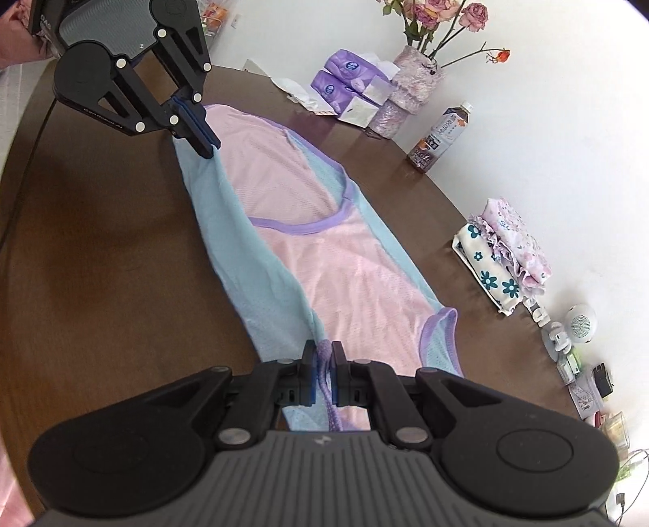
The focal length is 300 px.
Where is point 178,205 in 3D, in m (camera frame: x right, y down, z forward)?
(-0.123, -0.058, 0.230)

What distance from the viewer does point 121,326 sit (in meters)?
0.150

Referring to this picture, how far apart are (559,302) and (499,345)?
32.0 cm

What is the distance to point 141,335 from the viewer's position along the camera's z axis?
155 millimetres

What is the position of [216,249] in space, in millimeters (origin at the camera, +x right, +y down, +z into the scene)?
(-75, -17, 202)

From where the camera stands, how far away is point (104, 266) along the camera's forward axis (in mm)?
164

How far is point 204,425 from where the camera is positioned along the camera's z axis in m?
0.062

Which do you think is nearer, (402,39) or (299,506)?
(299,506)

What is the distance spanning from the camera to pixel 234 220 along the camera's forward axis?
19.9cm

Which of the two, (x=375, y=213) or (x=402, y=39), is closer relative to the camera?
(x=375, y=213)

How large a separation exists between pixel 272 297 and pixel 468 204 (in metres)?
0.633

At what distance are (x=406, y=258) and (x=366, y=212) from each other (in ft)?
0.252

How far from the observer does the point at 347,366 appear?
103 millimetres

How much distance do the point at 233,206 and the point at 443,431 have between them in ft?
0.615

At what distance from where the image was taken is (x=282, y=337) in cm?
16.7

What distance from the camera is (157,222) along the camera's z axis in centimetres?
20.8

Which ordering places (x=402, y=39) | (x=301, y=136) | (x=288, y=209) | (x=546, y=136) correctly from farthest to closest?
1. (x=402, y=39)
2. (x=546, y=136)
3. (x=301, y=136)
4. (x=288, y=209)

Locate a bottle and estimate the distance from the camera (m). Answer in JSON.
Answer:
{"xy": [440, 136], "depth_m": 0.607}
